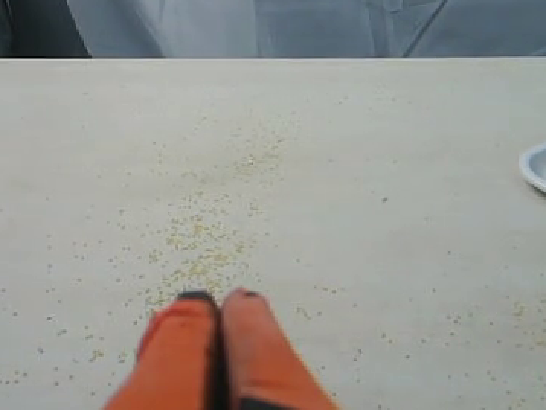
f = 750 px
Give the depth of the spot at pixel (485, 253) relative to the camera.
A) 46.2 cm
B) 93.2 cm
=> A)
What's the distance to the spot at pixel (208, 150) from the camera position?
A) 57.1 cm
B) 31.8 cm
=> A)
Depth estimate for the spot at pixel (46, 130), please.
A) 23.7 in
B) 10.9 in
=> A)
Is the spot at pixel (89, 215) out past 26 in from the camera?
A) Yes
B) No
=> B)
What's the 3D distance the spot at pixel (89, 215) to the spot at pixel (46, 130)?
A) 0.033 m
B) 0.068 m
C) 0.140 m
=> C)
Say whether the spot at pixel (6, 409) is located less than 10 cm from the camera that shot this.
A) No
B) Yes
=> A)
